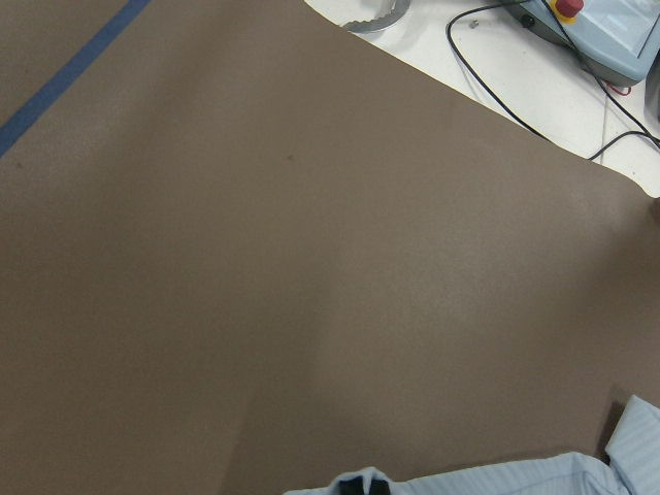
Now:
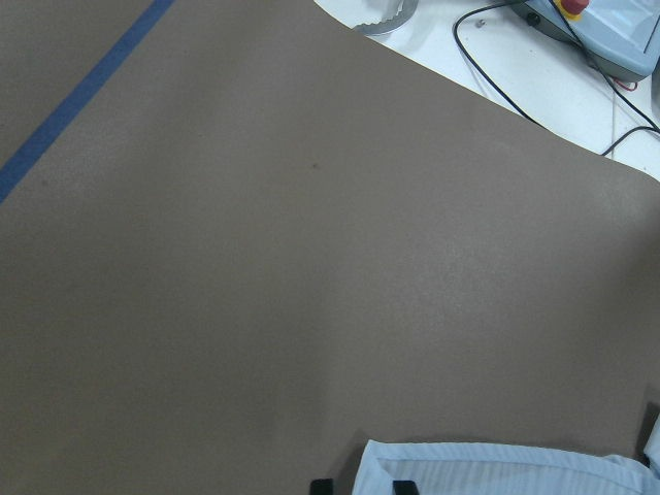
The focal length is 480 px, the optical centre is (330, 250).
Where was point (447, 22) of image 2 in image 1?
[440, 21]
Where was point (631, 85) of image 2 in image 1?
[625, 89]
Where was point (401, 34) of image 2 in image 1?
[393, 32]
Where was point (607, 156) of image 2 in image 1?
[596, 160]
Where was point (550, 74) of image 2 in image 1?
[542, 77]
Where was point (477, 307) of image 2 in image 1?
[446, 302]
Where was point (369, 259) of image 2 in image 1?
[340, 251]
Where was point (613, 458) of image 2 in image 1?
[573, 456]
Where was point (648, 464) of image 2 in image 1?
[608, 462]
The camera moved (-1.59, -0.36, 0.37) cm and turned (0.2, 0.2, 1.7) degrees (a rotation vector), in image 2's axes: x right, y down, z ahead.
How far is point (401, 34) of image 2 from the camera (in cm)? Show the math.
Match in image 1: (393, 32)
Lens distortion: small
Corrected for the turn = (393, 32) rotated by (-0.2, -0.2, -1.7) degrees = (385, 32)
Shift in x = 385 - 401 = -16 px
Pixels from centre = 385 - 330 = 55 px
Depth = (focal length · move right - pixels from centre · move ahead) / shift = (480 · (-1.59) - 55 · 0.37) / (-16) = (-763.2 - 20.35) / (-16) = -783.55 / (-16) = 49.0 cm
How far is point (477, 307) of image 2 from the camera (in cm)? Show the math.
Match in image 1: (446, 302)
Lens distortion: small
Corrected for the turn = (446, 302) rotated by (-0.2, -0.2, -1.7) degrees = (446, 300)
Shift in x = 446 - 477 = -31 px
Pixels from centre = 446 - 330 = 116 px
Depth = (focal length · move right - pixels from centre · move ahead) / shift = (480 · (-1.59) - 116 · 0.37) / (-31) = (-763.2 - 42.92) / (-31) = -806.12 / (-31) = 26.0 cm
